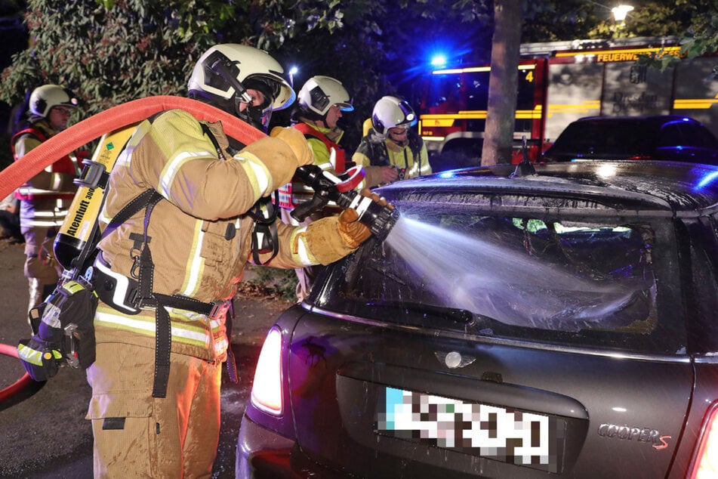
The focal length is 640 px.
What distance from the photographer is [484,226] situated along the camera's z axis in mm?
2818

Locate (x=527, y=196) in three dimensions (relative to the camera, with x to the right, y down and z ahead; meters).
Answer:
(0.56, -0.14, 2.13)

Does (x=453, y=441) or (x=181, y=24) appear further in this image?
(x=181, y=24)

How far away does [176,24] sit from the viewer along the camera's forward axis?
852 centimetres

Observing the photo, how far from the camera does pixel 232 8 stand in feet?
25.0

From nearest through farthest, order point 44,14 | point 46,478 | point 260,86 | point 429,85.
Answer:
1. point 260,86
2. point 46,478
3. point 44,14
4. point 429,85

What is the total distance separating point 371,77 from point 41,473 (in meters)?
8.18

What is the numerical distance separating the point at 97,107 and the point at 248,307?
16.6 feet

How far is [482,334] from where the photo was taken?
202 centimetres

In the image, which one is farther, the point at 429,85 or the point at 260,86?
the point at 429,85

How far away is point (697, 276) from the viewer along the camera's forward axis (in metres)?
1.86

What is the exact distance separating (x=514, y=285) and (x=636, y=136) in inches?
287

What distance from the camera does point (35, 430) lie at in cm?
403

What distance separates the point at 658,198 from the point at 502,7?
5.30 m

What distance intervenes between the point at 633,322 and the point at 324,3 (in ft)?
21.7

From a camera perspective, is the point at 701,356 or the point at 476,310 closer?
the point at 701,356

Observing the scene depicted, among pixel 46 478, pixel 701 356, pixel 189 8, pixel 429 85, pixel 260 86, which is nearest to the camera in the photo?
pixel 701 356

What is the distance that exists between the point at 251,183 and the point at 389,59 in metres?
14.3

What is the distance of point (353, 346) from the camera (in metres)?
2.11

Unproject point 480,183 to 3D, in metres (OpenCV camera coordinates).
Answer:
(0.43, -0.20, 2.30)

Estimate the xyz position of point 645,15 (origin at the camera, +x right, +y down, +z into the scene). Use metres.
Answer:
(8.34, -6.51, 18.72)

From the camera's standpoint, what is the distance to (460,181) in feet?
7.84

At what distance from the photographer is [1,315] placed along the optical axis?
6.52 metres
